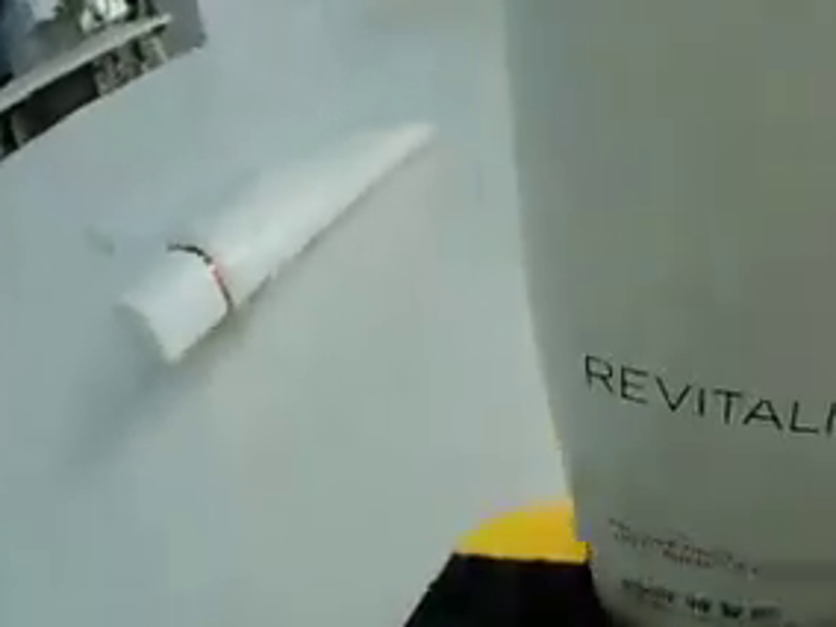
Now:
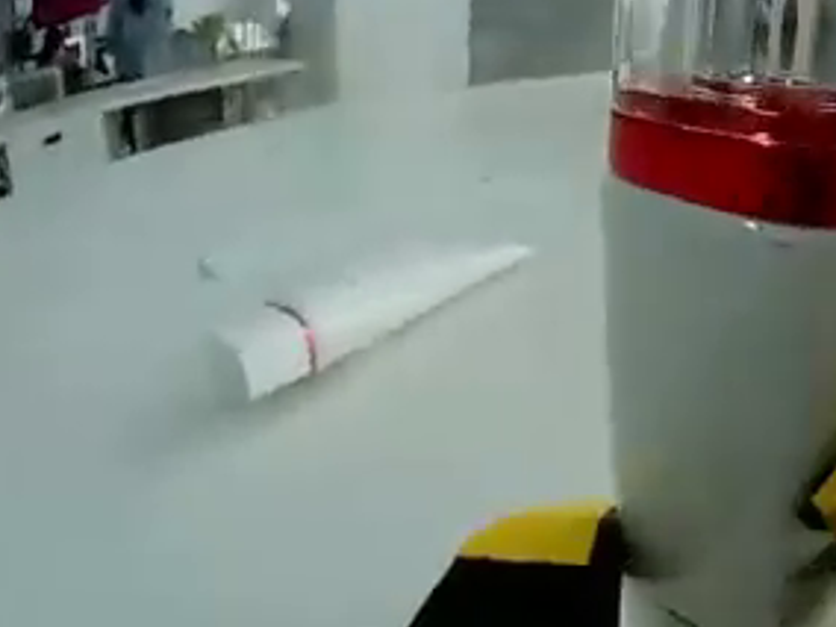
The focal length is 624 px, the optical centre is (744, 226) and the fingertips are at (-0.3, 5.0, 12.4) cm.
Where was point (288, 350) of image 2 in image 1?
[199, 297]
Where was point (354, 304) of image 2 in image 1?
[259, 226]
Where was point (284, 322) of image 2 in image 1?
[189, 264]
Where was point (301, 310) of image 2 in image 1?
[205, 246]
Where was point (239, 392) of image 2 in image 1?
[156, 359]
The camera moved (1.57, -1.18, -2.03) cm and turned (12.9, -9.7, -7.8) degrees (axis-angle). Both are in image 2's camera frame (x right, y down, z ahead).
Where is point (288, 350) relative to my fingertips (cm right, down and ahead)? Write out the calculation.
Same point in image 1: (199, 297)
Lens distortion: too large to triangulate
Depth by eye ≈ 18.9 cm
Right of the camera ≈ -17.5 cm
Down from the camera ≈ 4.8 cm
Offset = (right, down, depth) - fingertips = (-17.5, 4.8, 18.9) - (-0.3, 5.0, 12.4) = (-17.2, -0.2, 6.5) cm
Between the fingers? no
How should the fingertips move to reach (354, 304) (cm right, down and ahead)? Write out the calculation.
Same point in image 1: (259, 226)
Lens distortion: too large to triangulate
Depth by eye ≈ 22.9 cm
Right of the camera ≈ -16.7 cm
Down from the camera ≈ 3.4 cm
Offset = (right, down, depth) - fingertips = (-16.7, 3.4, 22.9) - (-0.3, 5.0, 12.4) = (-16.4, -1.6, 10.5) cm
Between the fingers? no
